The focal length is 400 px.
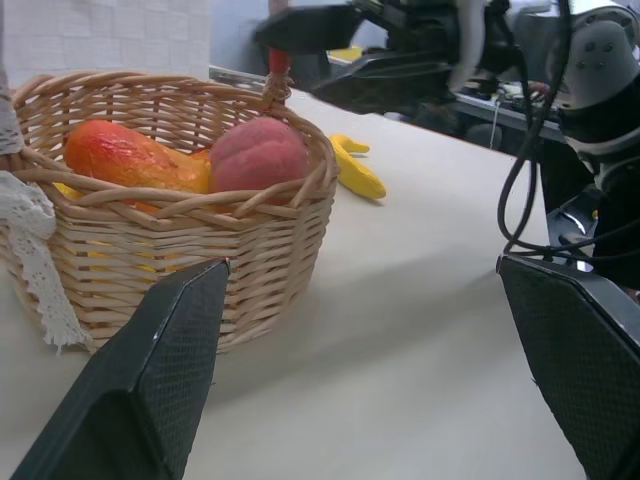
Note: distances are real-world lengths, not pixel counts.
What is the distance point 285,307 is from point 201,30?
412mm

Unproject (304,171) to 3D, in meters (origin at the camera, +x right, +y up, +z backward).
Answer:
(-0.009, 0.041, -0.229)

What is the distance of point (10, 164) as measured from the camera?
142 millimetres

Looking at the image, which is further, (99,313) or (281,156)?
(281,156)

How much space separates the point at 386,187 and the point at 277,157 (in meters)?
0.266

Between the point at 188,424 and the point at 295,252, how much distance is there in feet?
0.456

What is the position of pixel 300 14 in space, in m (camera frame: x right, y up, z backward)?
(-0.011, 0.123, -0.211)

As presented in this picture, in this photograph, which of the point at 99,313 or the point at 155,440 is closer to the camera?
the point at 155,440

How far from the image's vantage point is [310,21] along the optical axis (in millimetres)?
215

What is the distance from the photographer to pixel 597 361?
6.5cm

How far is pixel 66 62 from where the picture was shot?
390mm

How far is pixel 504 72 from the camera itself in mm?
244

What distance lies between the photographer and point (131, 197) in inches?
5.62

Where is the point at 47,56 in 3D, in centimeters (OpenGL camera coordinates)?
(-26.3, 17.9, -37.6)

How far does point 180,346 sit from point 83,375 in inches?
0.61

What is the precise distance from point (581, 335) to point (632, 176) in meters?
0.313

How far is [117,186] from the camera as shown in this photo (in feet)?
0.468

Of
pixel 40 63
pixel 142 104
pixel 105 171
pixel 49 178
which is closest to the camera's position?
pixel 49 178

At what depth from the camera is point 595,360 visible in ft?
0.215

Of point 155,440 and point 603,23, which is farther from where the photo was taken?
point 603,23

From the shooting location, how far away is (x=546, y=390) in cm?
8.0

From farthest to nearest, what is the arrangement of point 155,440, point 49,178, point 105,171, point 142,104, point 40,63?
point 40,63
point 142,104
point 105,171
point 49,178
point 155,440

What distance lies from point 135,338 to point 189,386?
0.016 metres
